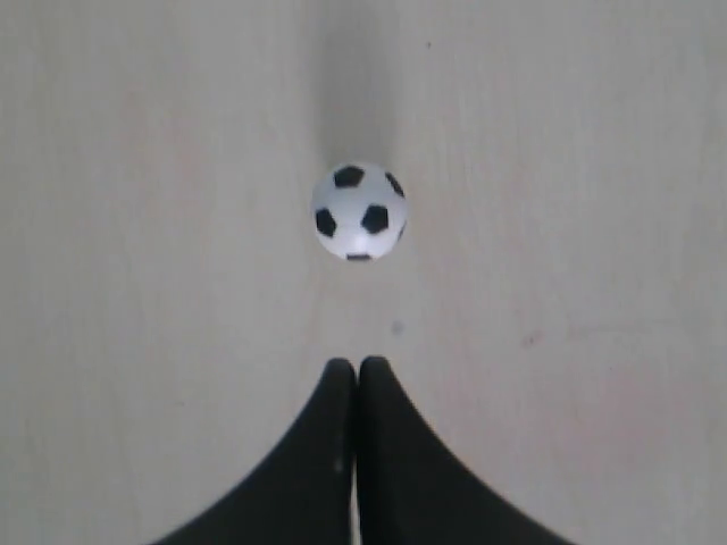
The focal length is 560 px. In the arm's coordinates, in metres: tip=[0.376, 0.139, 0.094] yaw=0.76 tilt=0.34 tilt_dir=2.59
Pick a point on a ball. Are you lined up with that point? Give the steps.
Ball: at (359, 201)
Where the gripper would land: (379, 322)
Offset right in the image: about -0.006 m
Offset up in the image: about 0.046 m
Image right, in the arm's axes = (cos(yaw), sin(yaw)) = (cos(0.76), sin(0.76)) = (0.725, 0.689)
Image up, in the arm's axes = (-sin(yaw), cos(yaw)) = (-0.689, 0.725)
Move = offset right * image right + offset up * image up = -0.006 * (0.725, 0.689) + 0.046 * (-0.689, 0.725) = (-0.036, 0.029) m
Target = tip + move = (0.376, 0.139) + (-0.036, 0.029) = (0.340, 0.168) m
Distance to move = sqrt((-0.036)^2 + 0.029^2) = 0.046 m
Lined up (within 0.02 m)? 0.046 >= 0.02, so no
